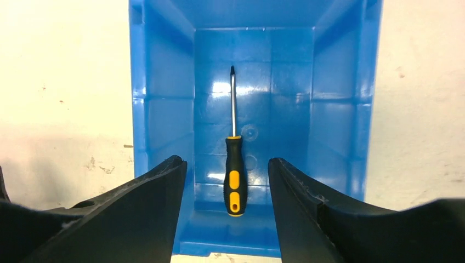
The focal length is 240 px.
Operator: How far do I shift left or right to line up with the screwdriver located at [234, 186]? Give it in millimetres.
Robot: 7 mm to the right
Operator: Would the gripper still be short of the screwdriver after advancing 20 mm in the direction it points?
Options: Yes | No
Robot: Yes
